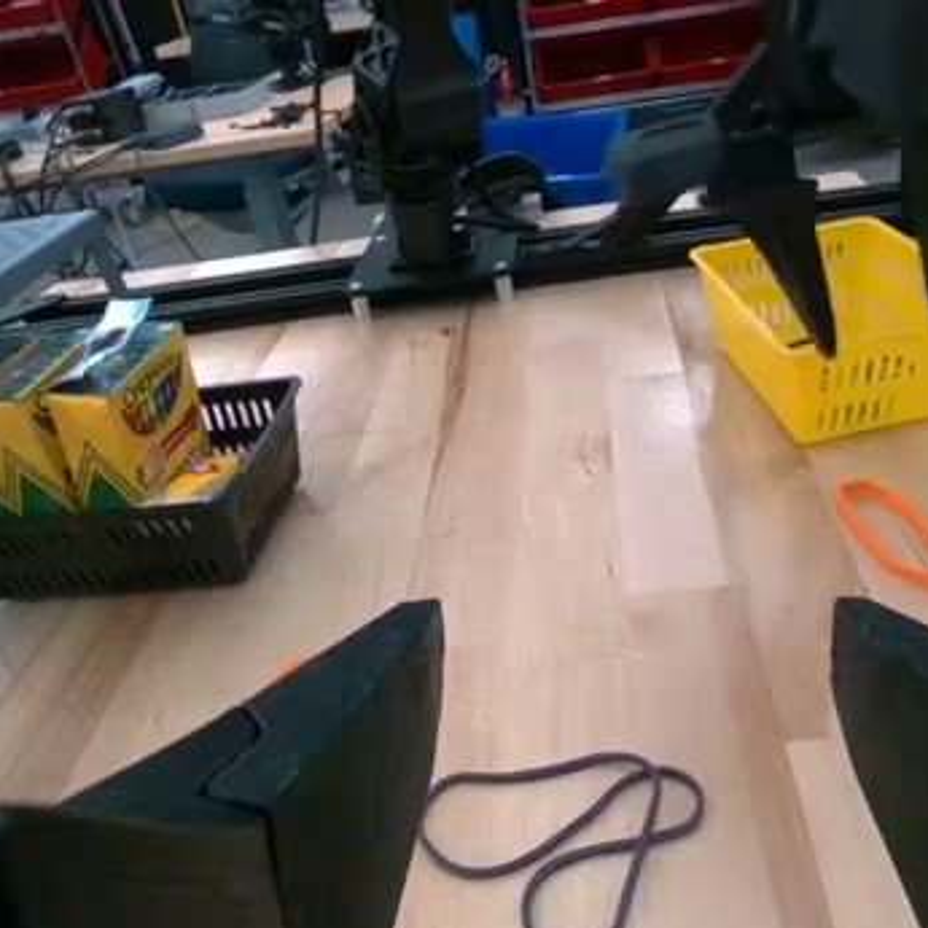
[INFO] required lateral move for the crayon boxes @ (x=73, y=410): left
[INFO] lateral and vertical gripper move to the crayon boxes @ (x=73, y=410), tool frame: 8.1 in to the left; 1.2 in down
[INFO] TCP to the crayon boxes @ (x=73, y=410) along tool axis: 9.4 in
